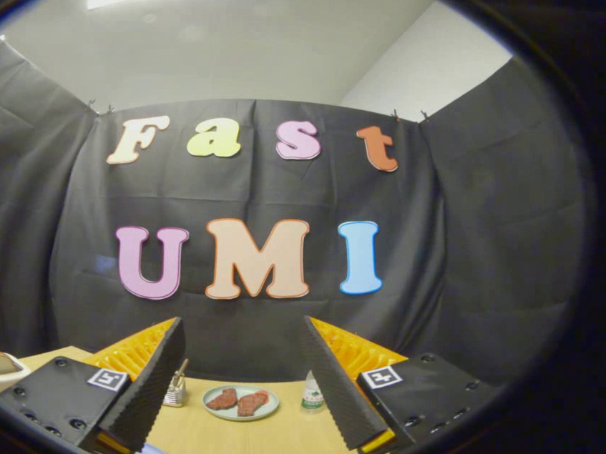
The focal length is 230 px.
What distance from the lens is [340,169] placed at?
909 millimetres

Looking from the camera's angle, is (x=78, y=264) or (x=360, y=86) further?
(x=360, y=86)

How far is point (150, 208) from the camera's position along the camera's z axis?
28.18 inches

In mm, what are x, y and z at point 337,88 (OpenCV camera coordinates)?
(456, -1639, 2038)

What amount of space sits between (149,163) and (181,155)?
14.0 cm

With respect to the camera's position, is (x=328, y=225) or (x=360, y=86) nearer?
(x=328, y=225)

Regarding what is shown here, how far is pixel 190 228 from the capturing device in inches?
28.55

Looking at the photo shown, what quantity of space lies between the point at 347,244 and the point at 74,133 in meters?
1.405

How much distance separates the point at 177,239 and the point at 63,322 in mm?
659

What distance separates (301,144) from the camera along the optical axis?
0.908 m

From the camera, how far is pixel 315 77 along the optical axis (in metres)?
1.872

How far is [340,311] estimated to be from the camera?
2.498 ft

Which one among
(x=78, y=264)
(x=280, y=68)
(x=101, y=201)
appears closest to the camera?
(x=78, y=264)

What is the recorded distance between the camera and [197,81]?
5.415 ft

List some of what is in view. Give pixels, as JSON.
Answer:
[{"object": "table", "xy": [244, 443]}]

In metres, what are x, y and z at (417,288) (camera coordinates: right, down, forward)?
(0.474, 0.271, 0.836)

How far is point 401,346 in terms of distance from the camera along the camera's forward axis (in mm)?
769

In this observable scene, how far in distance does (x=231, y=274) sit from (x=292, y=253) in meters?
0.217
